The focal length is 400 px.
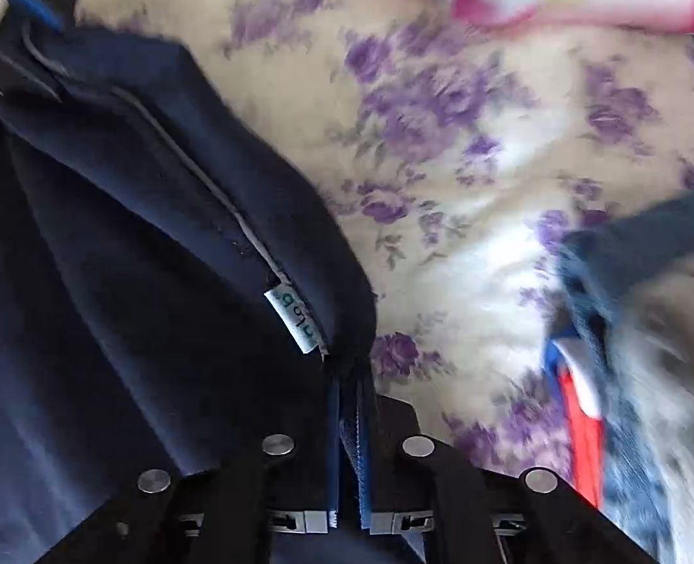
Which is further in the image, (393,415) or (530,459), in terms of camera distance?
(530,459)

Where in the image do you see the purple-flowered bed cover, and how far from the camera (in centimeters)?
(442, 104), 13.8 centimeters

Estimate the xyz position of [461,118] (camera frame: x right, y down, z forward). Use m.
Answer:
(0.043, -0.061, 0.137)

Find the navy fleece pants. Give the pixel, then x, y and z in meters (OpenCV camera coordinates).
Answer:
(85, 248), at (-0.098, -0.012, 0.128)

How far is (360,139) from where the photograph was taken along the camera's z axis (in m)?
0.14

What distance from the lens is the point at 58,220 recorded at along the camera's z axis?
12.8cm

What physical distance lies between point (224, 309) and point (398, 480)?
0.08 m

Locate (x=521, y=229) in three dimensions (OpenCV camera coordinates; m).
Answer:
(0.063, -0.019, 0.134)

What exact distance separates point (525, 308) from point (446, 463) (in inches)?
3.07

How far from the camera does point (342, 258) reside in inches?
4.84

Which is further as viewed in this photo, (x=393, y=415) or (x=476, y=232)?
(x=476, y=232)

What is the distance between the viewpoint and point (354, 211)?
140 millimetres

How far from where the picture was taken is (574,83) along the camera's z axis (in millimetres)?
134

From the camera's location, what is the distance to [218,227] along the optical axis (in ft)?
0.40

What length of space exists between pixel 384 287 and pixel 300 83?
8.7cm

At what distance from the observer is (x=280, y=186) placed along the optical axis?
12.2 cm

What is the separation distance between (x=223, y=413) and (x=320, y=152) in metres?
0.10

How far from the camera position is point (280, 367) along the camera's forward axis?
0.415 feet

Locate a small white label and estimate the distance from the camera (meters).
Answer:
[295, 318], 0.116 meters
